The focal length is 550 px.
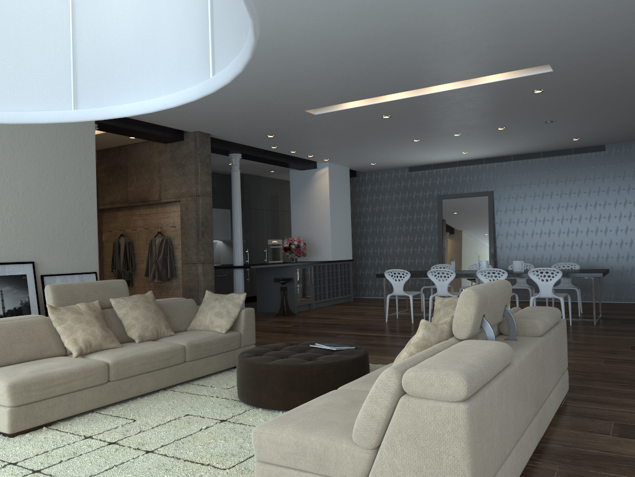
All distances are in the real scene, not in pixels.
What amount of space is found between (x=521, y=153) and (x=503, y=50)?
21.2ft

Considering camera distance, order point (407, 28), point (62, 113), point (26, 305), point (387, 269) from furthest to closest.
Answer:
point (387, 269) > point (26, 305) > point (407, 28) > point (62, 113)

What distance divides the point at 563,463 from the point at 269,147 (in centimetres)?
765

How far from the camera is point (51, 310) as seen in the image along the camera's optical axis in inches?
172

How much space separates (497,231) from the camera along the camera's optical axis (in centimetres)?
1149

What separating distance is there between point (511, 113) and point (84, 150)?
5702mm

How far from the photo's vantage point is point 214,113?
7.24m

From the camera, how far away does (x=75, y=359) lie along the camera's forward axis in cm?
418

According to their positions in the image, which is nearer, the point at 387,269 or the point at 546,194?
the point at 546,194

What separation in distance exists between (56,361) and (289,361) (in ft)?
5.79

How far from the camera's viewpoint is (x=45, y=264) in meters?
6.09

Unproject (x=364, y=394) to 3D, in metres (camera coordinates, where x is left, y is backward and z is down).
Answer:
(-0.25, -2.91, 0.82)

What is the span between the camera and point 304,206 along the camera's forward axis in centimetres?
1183

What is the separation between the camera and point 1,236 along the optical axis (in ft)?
18.7

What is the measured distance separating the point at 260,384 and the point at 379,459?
1.94m

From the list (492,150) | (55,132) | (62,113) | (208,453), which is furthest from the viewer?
(492,150)

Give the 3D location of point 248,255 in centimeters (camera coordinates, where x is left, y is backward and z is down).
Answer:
(159, -1275, 40)

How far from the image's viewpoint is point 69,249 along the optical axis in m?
6.35

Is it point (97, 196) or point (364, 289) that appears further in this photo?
point (364, 289)

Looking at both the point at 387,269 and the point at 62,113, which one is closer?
the point at 62,113

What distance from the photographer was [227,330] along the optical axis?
5.36 metres

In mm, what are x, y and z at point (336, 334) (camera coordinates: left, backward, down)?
(-260, -7550, 1315)

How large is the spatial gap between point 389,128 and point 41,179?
4920 millimetres
